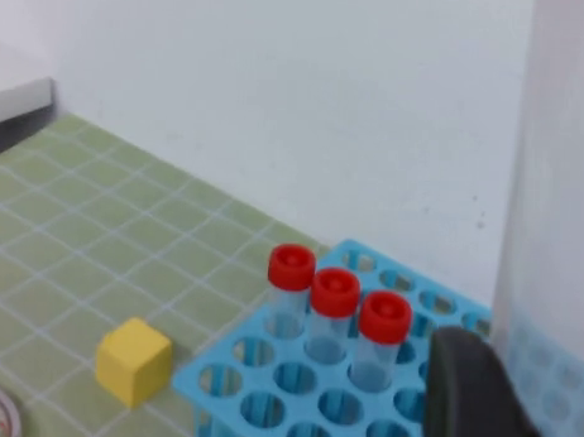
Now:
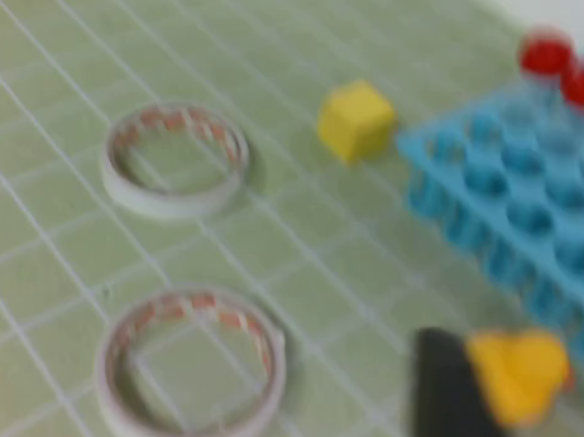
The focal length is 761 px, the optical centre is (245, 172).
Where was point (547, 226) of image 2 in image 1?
out of view
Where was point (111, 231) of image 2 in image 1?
out of view
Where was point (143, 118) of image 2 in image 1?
out of view
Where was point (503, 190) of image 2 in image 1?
[281, 415]
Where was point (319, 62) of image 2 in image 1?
[95, 300]
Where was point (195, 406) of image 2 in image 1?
out of view
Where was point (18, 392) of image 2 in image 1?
out of view
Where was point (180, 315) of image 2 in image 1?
out of view
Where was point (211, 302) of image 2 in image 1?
out of view
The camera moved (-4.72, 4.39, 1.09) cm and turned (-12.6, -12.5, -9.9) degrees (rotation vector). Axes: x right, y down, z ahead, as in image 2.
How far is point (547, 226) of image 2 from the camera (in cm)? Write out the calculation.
Match in image 1: out of view, so can't triangulate
Depth by eye ≈ 44.9 cm
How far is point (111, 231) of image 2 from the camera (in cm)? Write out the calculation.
Match in image 1: out of view, so can't triangulate
Depth by eye ≈ 47.1 cm
